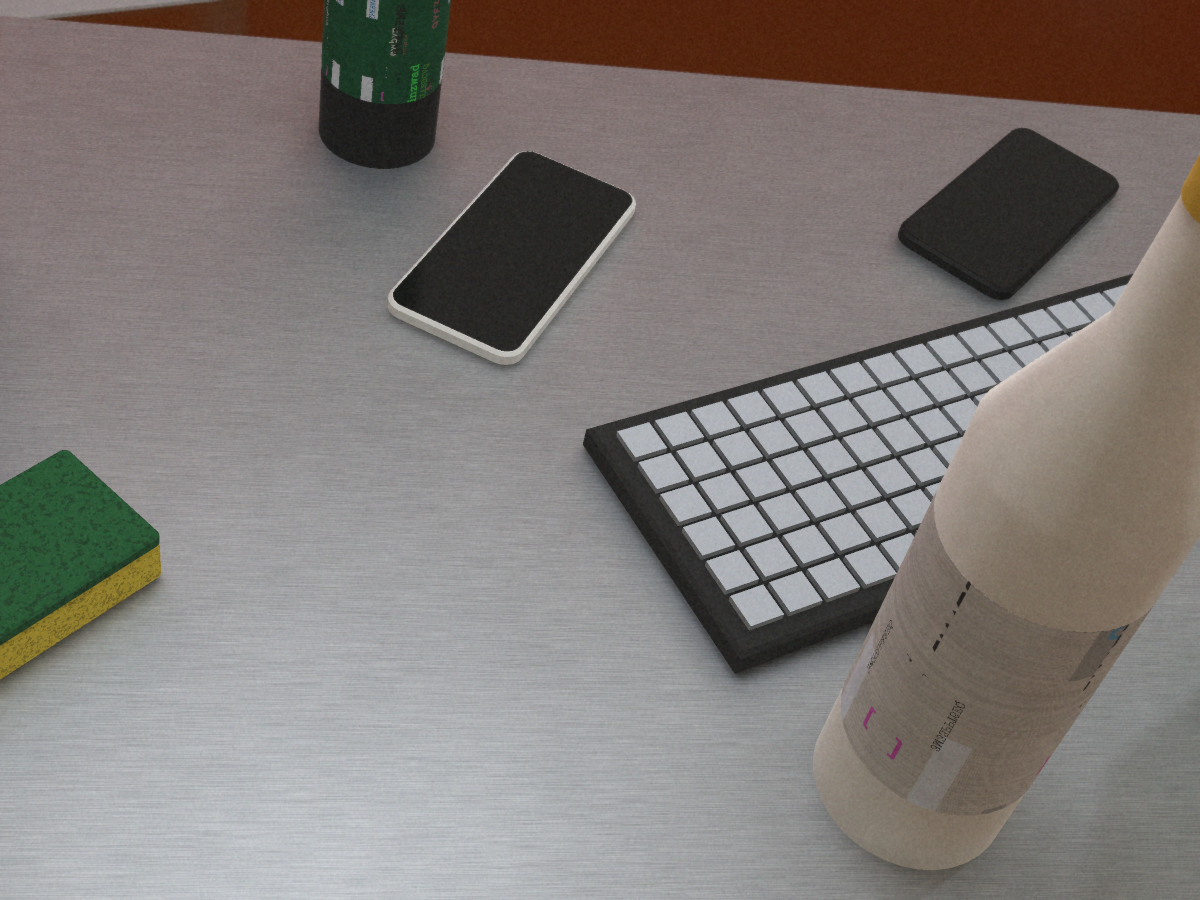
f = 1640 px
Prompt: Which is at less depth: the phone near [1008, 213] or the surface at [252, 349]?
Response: the surface at [252, 349]

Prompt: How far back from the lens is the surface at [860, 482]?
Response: 28.0 inches

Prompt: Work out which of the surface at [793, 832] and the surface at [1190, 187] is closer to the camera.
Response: the surface at [1190, 187]

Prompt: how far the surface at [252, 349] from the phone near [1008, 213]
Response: 16.1 inches

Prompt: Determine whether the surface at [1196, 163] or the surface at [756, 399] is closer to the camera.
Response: the surface at [1196, 163]

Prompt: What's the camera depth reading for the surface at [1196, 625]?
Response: 27.9 inches

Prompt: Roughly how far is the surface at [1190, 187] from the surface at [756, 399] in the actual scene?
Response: 12.9 inches

